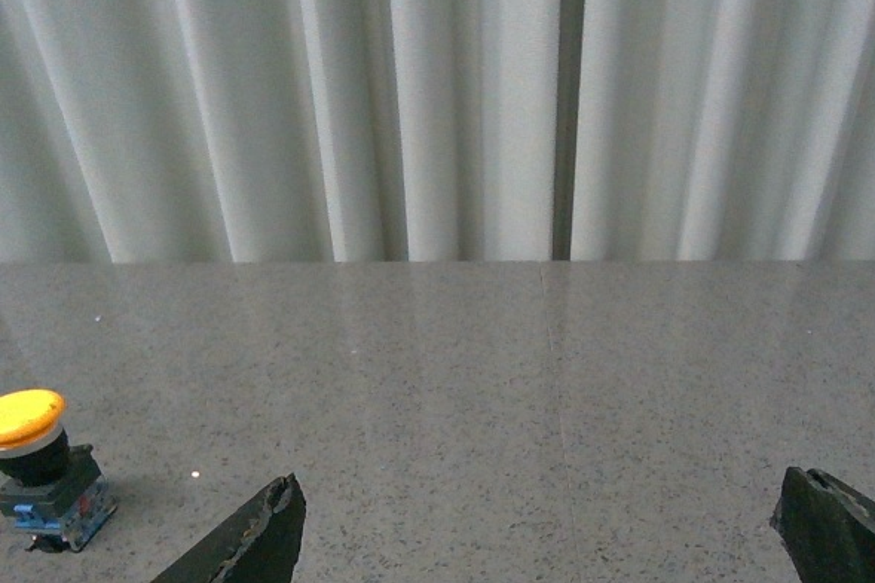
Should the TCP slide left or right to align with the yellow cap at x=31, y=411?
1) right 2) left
2
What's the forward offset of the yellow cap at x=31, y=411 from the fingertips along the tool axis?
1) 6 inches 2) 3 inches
1
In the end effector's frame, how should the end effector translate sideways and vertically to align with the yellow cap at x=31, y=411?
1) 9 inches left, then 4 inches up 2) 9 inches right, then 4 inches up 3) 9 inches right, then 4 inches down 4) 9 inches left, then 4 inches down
4
